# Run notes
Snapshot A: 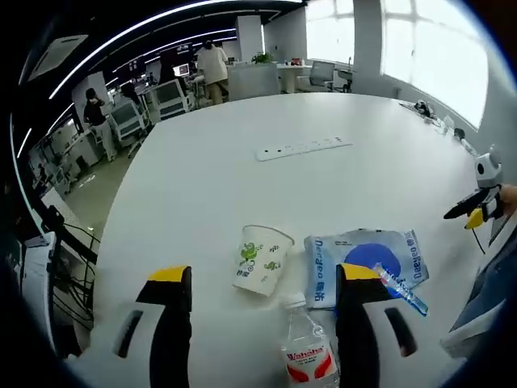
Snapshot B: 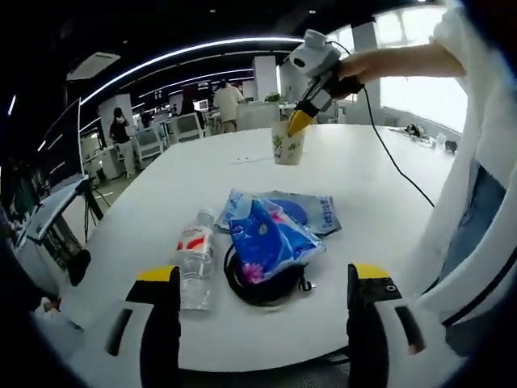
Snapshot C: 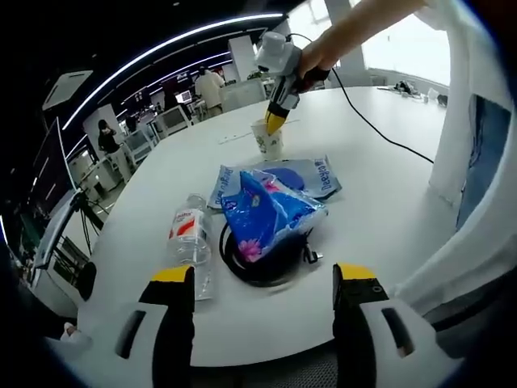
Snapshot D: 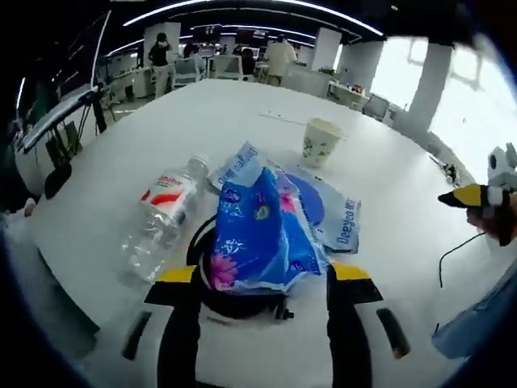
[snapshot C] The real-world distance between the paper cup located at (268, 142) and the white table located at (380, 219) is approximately 263 mm.
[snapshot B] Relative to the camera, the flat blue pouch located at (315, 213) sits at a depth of 303 mm.
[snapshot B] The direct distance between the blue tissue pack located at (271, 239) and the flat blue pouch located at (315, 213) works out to 119 mm.
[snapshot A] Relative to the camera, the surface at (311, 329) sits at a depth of 132 mm.
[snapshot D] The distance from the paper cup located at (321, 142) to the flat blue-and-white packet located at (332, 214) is 128 mm.
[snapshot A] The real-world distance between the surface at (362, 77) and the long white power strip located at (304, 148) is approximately 1369 mm.
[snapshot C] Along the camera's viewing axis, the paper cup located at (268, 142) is 354 mm out.
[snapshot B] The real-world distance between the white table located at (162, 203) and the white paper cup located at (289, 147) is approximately 360 mm.
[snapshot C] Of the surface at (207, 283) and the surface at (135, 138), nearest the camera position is the surface at (207, 283).
